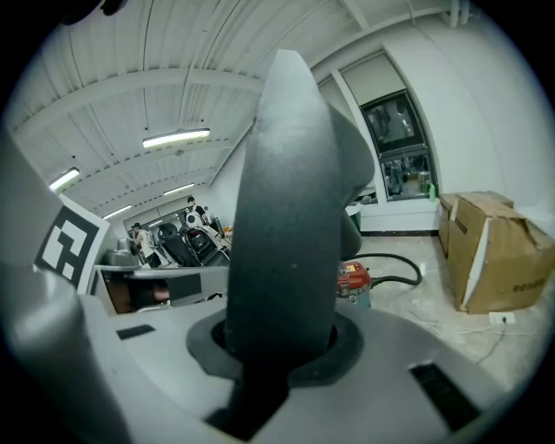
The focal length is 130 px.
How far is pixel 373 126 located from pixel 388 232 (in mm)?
1522

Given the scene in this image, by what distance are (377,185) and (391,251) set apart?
2.850ft

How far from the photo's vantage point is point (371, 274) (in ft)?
3.583

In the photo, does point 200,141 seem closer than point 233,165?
Yes

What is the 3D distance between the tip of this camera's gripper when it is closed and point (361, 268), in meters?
0.842

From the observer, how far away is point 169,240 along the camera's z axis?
1089mm

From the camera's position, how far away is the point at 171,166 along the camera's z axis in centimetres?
287.7

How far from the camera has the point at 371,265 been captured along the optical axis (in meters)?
1.196

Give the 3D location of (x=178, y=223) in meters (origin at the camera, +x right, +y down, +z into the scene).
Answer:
(-4.314, -0.027, 4.838)

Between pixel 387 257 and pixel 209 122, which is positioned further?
pixel 209 122

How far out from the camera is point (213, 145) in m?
2.754

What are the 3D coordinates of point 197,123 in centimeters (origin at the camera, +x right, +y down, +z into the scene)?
(-152.6, -189.0, 187.0)

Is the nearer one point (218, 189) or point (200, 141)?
point (200, 141)

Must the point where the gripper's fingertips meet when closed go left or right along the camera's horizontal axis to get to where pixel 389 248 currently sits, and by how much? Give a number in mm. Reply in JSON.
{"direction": "right", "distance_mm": 1366}

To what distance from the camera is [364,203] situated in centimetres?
192.2

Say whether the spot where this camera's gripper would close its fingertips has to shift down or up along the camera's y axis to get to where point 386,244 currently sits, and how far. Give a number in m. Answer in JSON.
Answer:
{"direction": "down", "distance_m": 0.210}

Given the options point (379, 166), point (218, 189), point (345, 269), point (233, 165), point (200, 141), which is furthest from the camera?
point (218, 189)

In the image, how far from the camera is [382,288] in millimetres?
891

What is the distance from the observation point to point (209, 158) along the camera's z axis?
3.515 meters

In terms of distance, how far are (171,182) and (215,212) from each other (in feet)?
7.164

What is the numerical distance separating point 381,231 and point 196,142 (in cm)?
402.3

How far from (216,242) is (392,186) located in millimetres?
2433

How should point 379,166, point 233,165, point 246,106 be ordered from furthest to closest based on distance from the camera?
point 233,165 → point 246,106 → point 379,166

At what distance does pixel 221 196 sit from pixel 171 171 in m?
2.313

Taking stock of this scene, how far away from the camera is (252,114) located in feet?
7.478

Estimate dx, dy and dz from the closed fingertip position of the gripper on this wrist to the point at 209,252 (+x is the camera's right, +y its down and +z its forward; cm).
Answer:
(-74.0, 26.0, 120.0)

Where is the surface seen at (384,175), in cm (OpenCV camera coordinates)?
(152.7, -69.7, 151.9)
